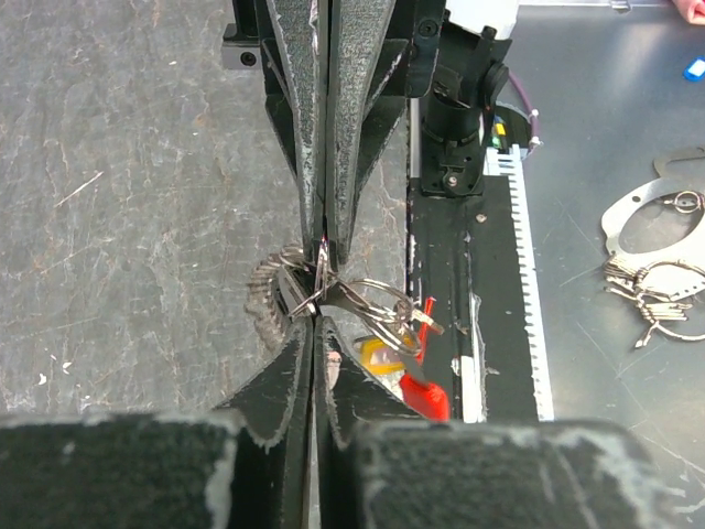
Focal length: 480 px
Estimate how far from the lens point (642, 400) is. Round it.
Roughly 44 centimeters.

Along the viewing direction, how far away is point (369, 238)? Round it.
Roughly 52 centimeters.

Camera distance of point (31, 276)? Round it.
Roughly 49 centimeters.

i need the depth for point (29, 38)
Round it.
Roughly 68 centimeters.

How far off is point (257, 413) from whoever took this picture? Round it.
Roughly 8 centimeters.

